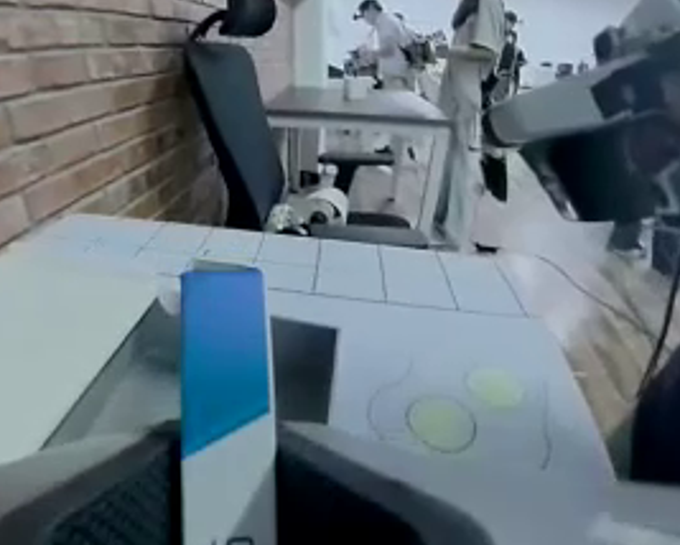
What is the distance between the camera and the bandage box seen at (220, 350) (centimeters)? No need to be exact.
Around 10 cm.
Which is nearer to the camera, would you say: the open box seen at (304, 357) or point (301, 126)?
The open box seen at (304, 357) is the nearer one.
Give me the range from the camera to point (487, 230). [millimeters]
Approximately 2570 mm.
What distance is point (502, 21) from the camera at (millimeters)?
1748 mm or so.
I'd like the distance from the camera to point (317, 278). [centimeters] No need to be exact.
Close to 40 cm.
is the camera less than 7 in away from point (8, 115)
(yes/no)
No.
